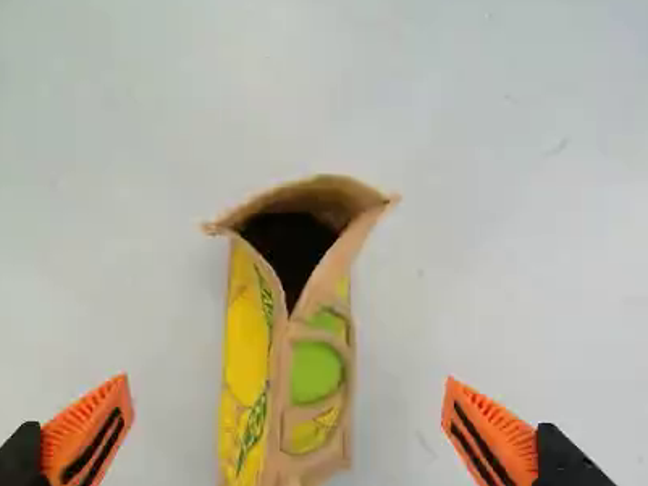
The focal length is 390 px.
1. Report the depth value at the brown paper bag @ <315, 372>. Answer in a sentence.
The distance from the camera to the brown paper bag @ <315, 372> is 52.6 cm.
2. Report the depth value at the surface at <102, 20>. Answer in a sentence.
The distance from the camera to the surface at <102, 20> is 77.9 cm.
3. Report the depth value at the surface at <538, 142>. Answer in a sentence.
The distance from the camera to the surface at <538, 142> is 75.6 cm.
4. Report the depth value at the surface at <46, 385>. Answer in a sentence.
The distance from the camera to the surface at <46, 385> is 63.6 cm.
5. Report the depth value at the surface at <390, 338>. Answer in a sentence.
The distance from the camera to the surface at <390, 338> is 67.9 cm.
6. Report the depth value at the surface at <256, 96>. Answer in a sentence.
The distance from the camera to the surface at <256, 96> is 75.7 cm.
